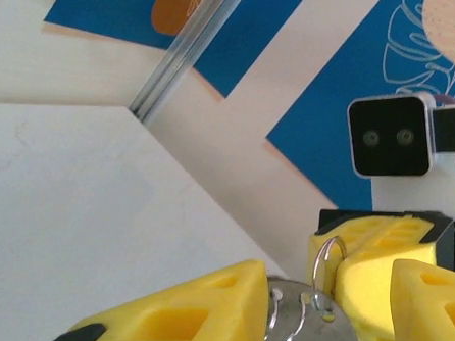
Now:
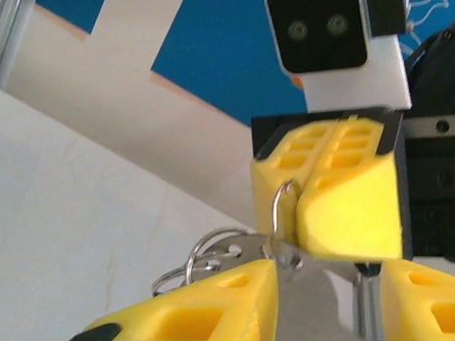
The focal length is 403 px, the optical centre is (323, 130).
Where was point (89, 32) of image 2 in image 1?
[225, 97]
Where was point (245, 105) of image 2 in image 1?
[339, 187]
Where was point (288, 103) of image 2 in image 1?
hidden
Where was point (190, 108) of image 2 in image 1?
[289, 179]
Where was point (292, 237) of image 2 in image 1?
moved
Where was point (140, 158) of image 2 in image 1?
[234, 213]
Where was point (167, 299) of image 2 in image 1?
on the gripper
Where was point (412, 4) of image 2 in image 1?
out of view
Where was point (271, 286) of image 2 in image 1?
on the gripper
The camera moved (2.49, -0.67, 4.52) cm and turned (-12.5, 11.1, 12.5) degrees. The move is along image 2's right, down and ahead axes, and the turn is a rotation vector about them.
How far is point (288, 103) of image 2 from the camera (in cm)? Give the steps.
In image 1: hidden, so can't triangulate
Depth by eye ≈ 66.6 cm
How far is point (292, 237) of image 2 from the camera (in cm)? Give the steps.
In image 1: it moved, so can't triangulate
Depth by eye ≈ 11.3 cm
